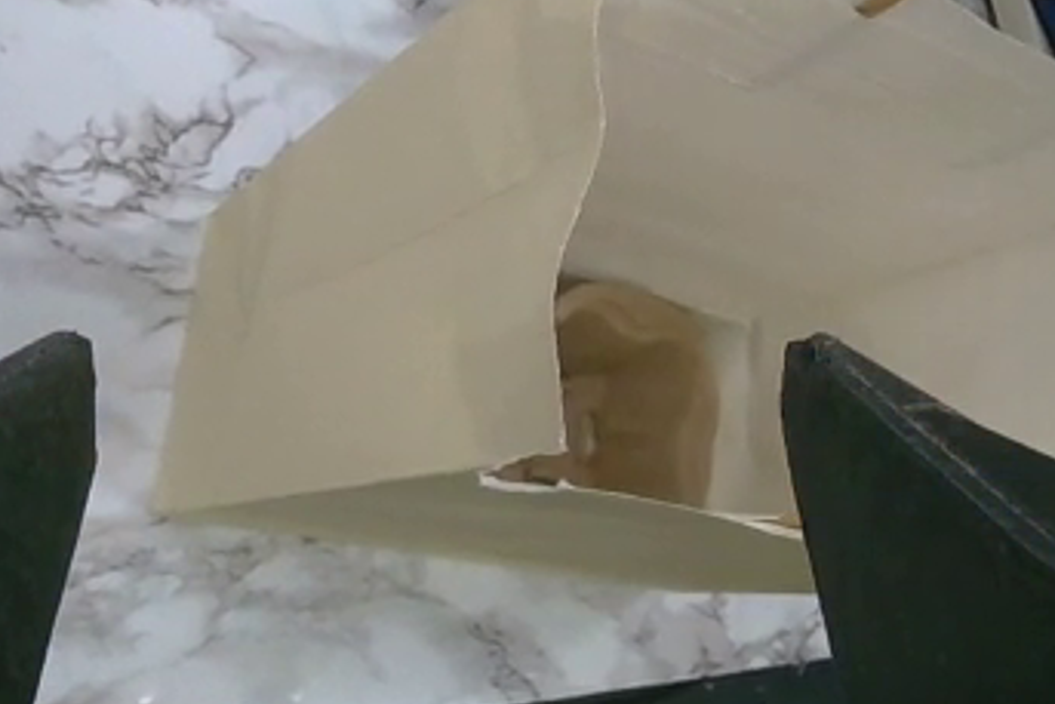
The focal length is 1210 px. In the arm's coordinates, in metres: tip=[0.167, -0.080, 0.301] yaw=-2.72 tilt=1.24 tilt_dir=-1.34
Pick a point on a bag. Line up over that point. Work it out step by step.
Bag: pixel (684, 106)
Going straight down, the gripper lands at: (34, 514)
Offset right in the image ≈ 0.115 m
Offset up in the image ≈ 0.093 m
Image right, in the arm's axes = (cos(yaw), sin(yaw)) = (cos(-2.72), sin(-2.72)) = (-0.912, -0.409)
Image up, in the arm's axes = (-sin(yaw), cos(yaw)) = (0.409, -0.912)
Move = offset right * image right + offset up * image up = 0.115 * (-0.912, -0.409) + 0.093 * (0.409, -0.912) = (-0.067, -0.132) m
Target = tip + move = (0.167, -0.080) + (-0.067, -0.132) = (0.100, -0.212) m
Length of the move = sqrt((-0.067)^2 + (-0.132)^2) = 0.148 m
Already lined up (within 0.02 m)? 0.148 >= 0.02, so no
